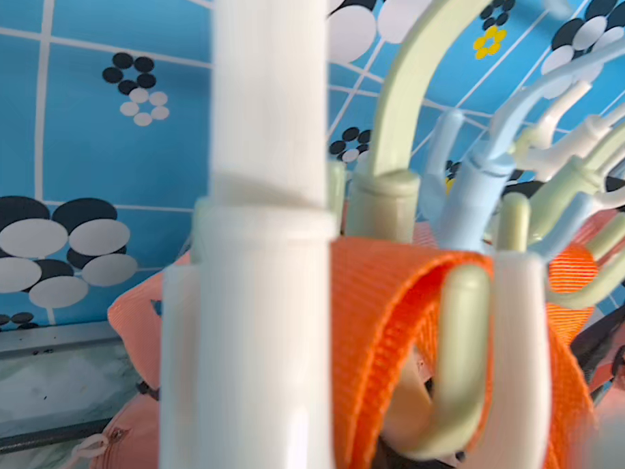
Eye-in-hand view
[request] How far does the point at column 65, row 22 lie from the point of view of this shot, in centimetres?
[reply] Approximately 30.4 centimetres
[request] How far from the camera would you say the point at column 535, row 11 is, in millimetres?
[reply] Approximately 439 millimetres
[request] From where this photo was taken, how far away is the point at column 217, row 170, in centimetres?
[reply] Approximately 6.2 centimetres
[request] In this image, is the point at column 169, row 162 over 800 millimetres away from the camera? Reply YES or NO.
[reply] NO
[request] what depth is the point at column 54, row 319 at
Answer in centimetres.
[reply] Approximately 55.7 centimetres
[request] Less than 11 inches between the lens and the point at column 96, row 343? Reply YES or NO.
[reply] NO
